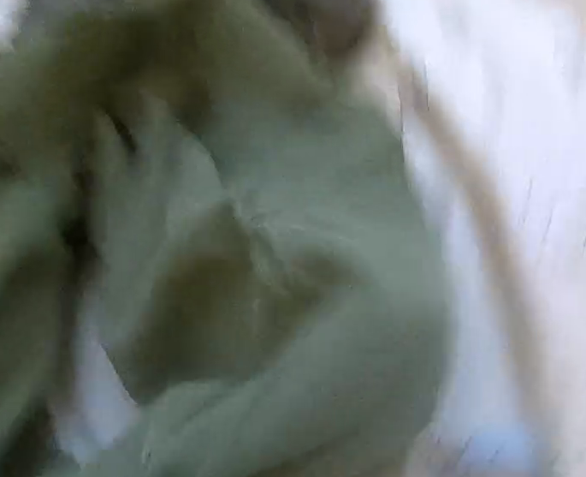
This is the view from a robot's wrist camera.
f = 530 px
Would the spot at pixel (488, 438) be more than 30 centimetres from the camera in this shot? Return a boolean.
False
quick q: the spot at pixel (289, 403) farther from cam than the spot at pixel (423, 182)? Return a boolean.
False
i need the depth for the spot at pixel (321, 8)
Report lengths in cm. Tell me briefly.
Around 31.5 centimetres.
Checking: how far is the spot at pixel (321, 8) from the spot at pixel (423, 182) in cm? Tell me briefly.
13.6 centimetres or so.
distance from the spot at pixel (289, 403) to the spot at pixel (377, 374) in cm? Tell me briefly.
Best guess: 2.7 centimetres.
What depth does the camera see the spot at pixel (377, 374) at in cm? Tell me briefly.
Roughly 14.2 centimetres.
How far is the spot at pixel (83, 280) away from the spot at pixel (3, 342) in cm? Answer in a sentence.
It comes to 6.1 centimetres.
